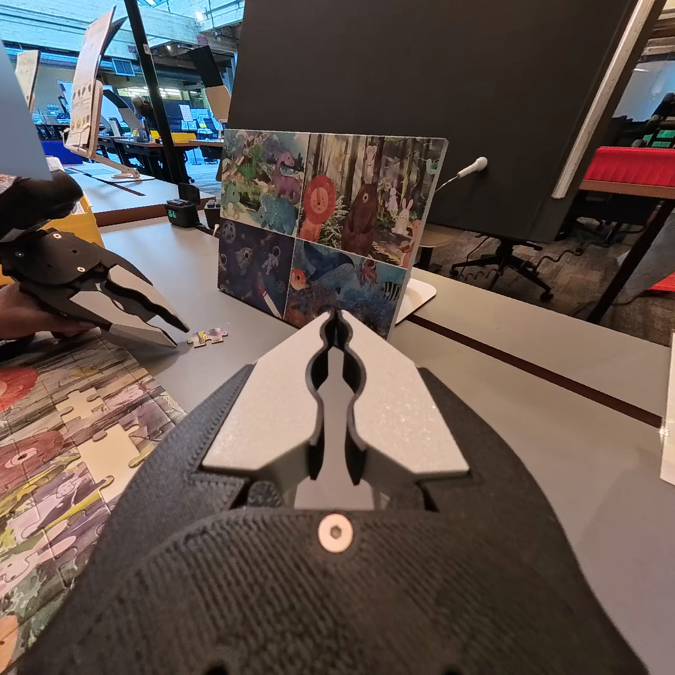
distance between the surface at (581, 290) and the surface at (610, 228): 2.041 meters.
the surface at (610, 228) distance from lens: 3.250 meters.
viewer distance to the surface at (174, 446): 0.069 meters.
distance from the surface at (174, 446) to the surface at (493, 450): 0.077 meters.
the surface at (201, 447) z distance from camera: 0.069 meters.
